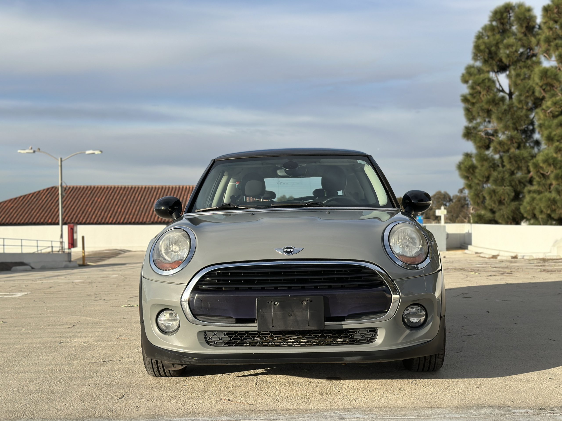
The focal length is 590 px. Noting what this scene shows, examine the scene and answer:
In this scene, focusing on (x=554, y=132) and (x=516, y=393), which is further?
(x=554, y=132)

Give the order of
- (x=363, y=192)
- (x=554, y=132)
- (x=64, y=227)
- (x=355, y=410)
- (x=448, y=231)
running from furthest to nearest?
(x=64, y=227) > (x=448, y=231) > (x=554, y=132) > (x=363, y=192) > (x=355, y=410)

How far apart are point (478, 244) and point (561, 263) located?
693 inches

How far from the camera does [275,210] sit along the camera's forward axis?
4.27m

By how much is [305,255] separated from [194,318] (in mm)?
758

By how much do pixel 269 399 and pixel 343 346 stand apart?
533mm

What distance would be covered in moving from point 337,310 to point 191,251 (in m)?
0.97

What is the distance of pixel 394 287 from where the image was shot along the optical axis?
11.4 ft

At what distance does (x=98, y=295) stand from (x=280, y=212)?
6.58 m

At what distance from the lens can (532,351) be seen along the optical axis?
4.61m

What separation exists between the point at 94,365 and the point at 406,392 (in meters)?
2.34

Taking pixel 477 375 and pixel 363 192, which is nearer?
pixel 477 375

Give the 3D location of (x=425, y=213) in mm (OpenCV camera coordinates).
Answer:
(17643, 388, 71875)

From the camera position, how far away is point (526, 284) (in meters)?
9.55

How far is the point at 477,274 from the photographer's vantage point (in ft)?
39.6

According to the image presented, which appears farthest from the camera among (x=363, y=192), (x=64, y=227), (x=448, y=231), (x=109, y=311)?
(x=64, y=227)

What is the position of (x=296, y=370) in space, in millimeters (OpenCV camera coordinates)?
(111, 1131, 4164)

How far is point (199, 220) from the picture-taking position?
4.13m

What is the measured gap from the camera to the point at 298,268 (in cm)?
346

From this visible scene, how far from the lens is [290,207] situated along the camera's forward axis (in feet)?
14.5

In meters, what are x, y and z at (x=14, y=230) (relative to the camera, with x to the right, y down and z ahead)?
(-22.01, 1.68, 48.66)

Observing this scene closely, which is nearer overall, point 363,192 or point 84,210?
point 363,192

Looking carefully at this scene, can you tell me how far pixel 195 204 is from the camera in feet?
15.6
